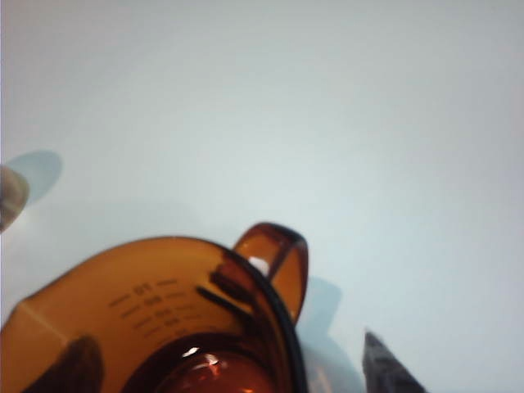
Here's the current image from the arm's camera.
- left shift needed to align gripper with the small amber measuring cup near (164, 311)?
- yes
